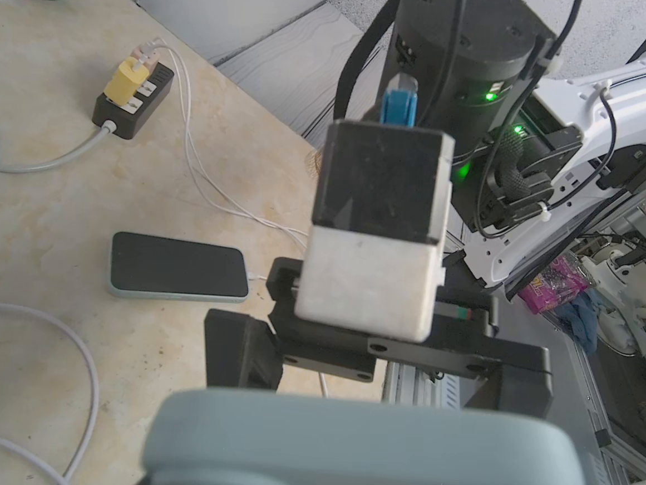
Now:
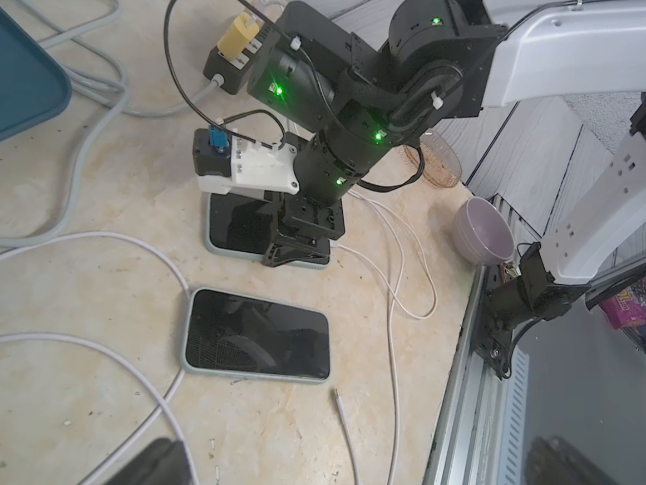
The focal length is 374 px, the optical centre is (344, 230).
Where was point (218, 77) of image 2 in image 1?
[109, 124]
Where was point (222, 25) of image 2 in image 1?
[110, 70]
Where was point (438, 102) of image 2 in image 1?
moved
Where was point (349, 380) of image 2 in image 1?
hidden
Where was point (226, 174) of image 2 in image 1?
moved
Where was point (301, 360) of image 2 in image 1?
hidden
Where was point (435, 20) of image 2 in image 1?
moved
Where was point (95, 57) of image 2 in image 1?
out of view
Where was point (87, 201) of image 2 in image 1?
out of view
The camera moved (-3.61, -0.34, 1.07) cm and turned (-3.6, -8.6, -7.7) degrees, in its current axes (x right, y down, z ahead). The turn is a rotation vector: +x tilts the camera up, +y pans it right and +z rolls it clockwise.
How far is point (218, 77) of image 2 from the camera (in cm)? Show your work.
Same point in image 1: (109, 124)
Lens distortion: small, but non-square pixels can throw off triangulation
Depth by eye ≈ 47.9 cm
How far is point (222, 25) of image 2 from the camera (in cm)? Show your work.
Same point in image 1: (110, 70)
Lens distortion: small, but non-square pixels can throw off triangulation
Depth by eye ≈ 55.4 cm
